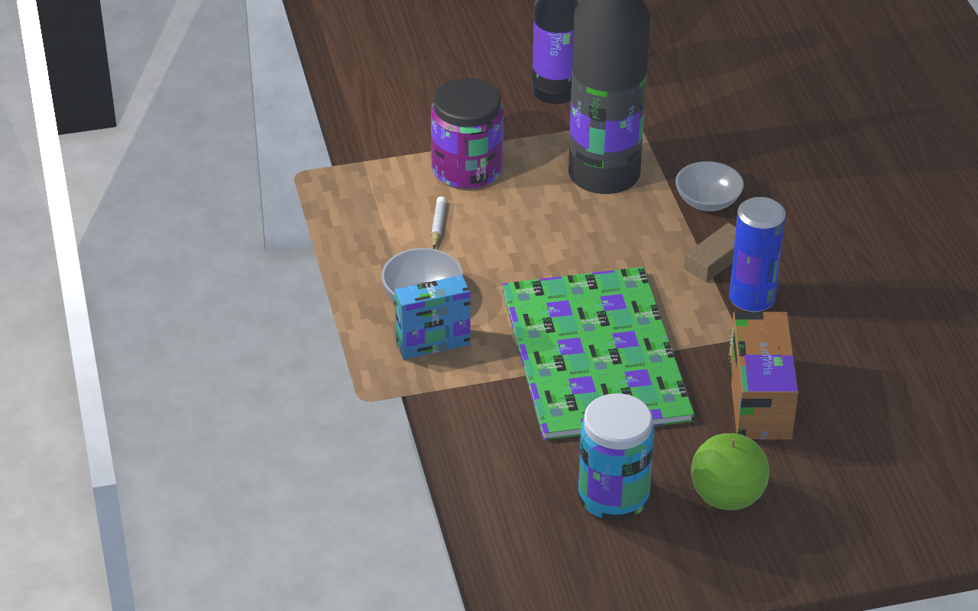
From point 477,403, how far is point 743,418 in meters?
0.291

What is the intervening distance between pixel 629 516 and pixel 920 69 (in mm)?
886

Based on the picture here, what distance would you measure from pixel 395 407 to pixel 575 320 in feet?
3.445

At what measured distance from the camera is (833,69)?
300.0 centimetres

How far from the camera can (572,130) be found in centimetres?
278.5

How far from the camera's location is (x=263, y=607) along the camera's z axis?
131.60 inches

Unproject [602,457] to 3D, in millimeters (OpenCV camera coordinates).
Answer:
(115, 154, 2359)

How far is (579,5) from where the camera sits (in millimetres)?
2683

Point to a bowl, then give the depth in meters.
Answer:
(709,185), 2.819 meters

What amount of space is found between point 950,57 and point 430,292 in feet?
2.838

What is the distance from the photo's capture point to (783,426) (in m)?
2.497

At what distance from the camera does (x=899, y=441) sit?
2.510 m

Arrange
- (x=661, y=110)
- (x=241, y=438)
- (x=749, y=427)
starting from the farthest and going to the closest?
(x=241, y=438)
(x=661, y=110)
(x=749, y=427)

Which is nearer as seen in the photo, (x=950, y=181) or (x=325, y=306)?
(x=950, y=181)

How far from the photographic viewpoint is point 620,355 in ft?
8.496

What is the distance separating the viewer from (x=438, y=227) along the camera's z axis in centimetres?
275.0

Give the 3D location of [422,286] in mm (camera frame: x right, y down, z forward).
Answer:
(-73, -21, 2567)

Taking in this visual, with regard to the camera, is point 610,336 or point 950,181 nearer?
point 610,336

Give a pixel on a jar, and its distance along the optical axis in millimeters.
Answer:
(616, 457), 2352 millimeters
